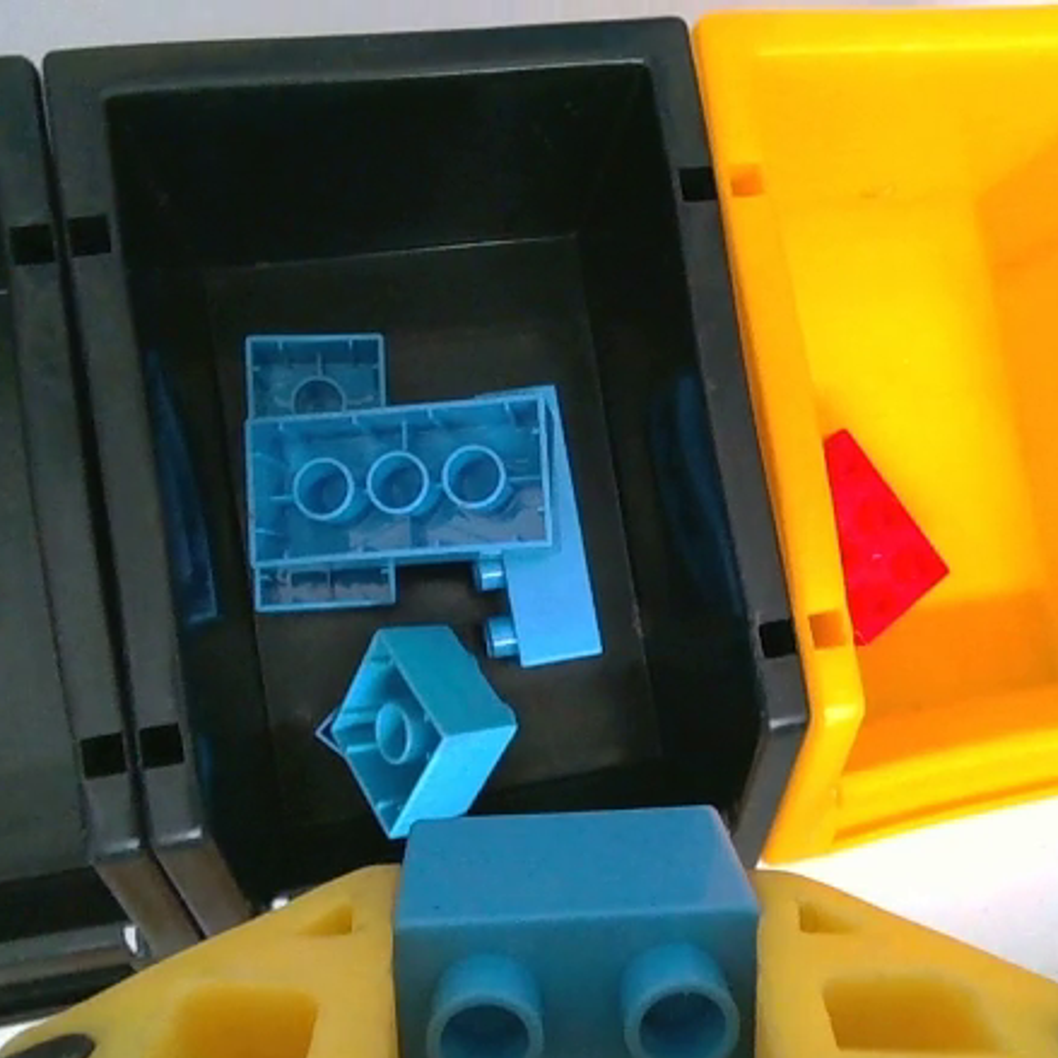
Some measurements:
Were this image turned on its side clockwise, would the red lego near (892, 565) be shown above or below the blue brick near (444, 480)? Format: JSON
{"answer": "below"}

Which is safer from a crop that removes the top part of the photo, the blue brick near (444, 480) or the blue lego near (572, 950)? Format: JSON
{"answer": "the blue lego"}

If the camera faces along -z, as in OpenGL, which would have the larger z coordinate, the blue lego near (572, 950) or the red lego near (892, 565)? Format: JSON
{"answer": "the blue lego"}

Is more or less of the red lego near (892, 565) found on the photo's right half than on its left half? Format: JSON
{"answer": "more"}

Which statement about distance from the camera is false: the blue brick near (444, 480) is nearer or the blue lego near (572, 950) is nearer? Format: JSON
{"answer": "the blue brick is nearer"}

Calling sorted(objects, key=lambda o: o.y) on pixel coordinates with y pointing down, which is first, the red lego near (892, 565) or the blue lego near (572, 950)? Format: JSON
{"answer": "the red lego"}

